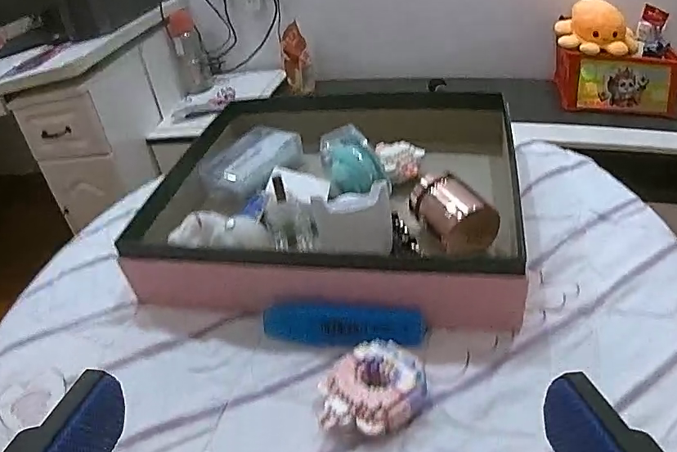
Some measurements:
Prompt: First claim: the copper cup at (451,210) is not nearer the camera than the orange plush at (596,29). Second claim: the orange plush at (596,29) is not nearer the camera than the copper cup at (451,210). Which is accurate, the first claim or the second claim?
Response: the second claim

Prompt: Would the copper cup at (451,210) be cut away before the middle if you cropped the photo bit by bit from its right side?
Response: yes

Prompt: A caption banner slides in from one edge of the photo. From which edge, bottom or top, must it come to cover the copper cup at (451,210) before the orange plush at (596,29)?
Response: bottom

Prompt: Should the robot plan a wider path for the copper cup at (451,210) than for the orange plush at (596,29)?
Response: no

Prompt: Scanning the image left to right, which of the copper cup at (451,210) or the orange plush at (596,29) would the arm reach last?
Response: the orange plush

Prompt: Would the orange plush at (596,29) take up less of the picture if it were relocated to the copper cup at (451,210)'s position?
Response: no

